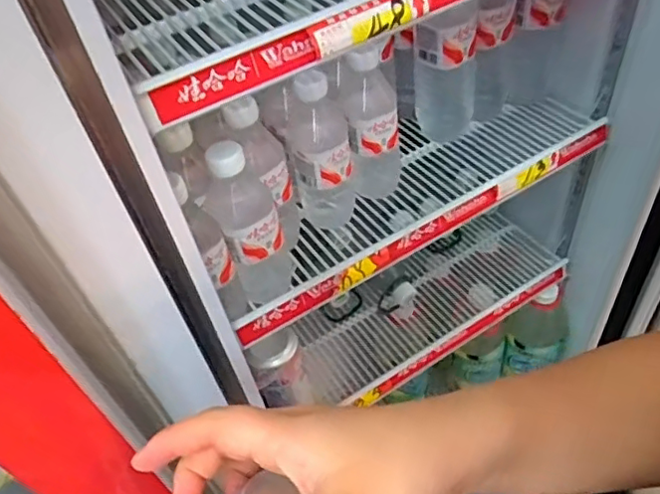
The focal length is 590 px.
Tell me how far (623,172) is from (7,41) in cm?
80.6

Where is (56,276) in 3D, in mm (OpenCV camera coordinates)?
(-156, 17, 339)

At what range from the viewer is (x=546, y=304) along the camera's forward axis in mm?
875

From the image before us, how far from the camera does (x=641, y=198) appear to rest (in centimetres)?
86.2

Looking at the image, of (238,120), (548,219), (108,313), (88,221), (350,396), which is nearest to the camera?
(88,221)

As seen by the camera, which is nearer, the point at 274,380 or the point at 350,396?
the point at 274,380

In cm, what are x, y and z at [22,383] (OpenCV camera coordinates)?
(-16.1, 7.2, 31.1)

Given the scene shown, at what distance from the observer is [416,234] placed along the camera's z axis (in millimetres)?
621

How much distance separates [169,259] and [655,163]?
28.12 inches

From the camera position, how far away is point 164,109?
39.1 cm

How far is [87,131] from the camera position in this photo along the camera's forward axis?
0.317m

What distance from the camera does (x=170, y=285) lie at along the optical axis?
1.350ft

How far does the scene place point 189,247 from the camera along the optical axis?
0.400m

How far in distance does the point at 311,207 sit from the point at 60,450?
356 millimetres

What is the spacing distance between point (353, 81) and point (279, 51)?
0.653ft

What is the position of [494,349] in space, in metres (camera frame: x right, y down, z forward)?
(0.259, 0.162, 0.927)

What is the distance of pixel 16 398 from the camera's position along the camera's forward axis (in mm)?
318

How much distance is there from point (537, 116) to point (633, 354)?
518 millimetres

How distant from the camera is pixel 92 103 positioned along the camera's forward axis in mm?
309

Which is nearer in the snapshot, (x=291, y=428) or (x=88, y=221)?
(x=291, y=428)

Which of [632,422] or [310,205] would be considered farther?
[310,205]

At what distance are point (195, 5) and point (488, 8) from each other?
0.327 metres

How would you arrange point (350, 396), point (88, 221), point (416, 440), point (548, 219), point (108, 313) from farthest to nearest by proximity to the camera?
point (548, 219) > point (350, 396) > point (108, 313) > point (88, 221) > point (416, 440)
